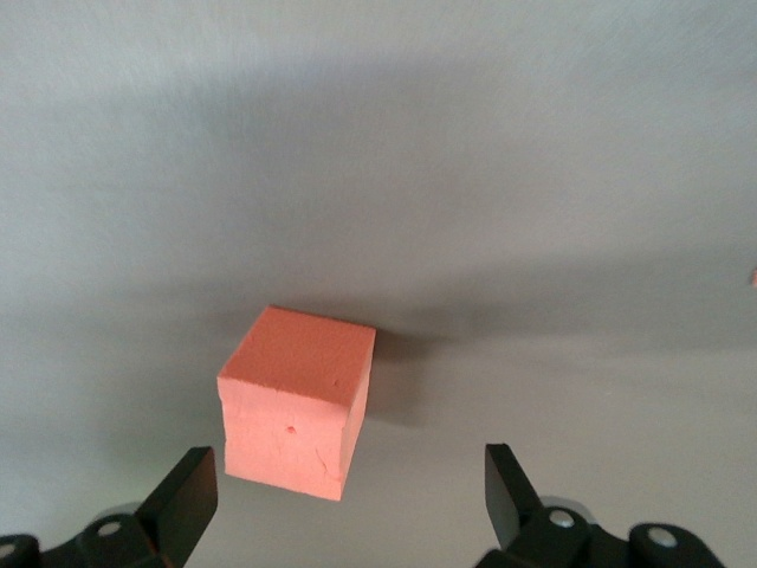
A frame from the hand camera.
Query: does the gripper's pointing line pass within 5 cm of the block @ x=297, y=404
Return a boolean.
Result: true
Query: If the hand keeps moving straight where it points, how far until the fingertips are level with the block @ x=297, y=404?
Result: 19 mm
